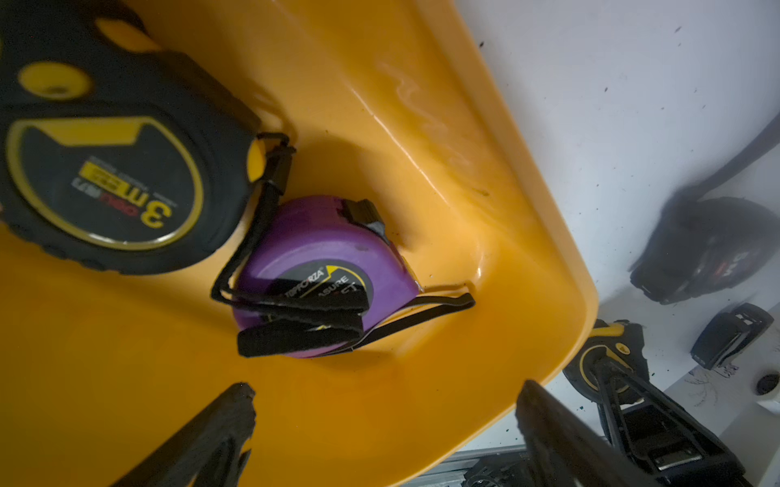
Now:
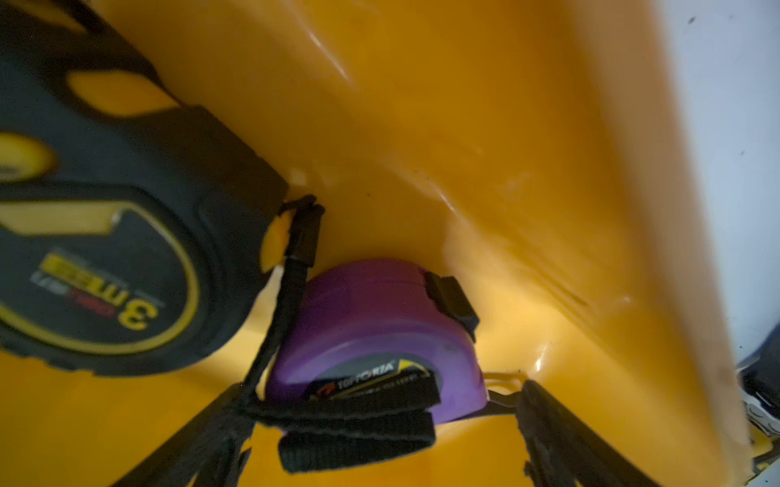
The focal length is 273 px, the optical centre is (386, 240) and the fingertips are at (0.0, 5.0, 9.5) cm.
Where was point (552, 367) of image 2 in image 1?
[489, 274]
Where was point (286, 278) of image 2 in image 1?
[263, 198]
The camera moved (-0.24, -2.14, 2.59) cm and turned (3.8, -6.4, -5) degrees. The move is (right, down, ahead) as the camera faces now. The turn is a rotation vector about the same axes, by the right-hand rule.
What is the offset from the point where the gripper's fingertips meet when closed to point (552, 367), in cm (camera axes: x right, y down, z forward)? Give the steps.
Same point in image 1: (489, 274)
Lens distortion: small, but non-square pixels can throw off triangulation
Depth by eye ≈ 13.8 cm
Right of the camera ≈ 8.4 cm
Down from the camera ≈ 6.1 cm
Offset = (right, down, depth) - fingertips = (8.4, 6.1, 13.8) - (0.0, 5.0, 9.5) = (8.4, 1.1, 4.3) cm
Between the fingers? no
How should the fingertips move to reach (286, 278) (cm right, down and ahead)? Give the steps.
Same point in image 1: (263, 198)
Lens distortion: small, but non-square pixels can throw off triangulation
Depth by eye ≈ 7.8 cm
Right of the camera = (x - centre x) * depth / focal length = (286 - 386) * 7.8 / 273 = -2.9 cm
Down from the camera = (y - centre y) * depth / focal length = (278 - 240) * 7.8 / 273 = 1.1 cm
Offset = (right, down, depth) - fingertips = (-2.9, 1.1, 7.8) - (0.0, 5.0, 9.5) = (-2.9, -3.9, -1.7) cm
Between the fingers? no
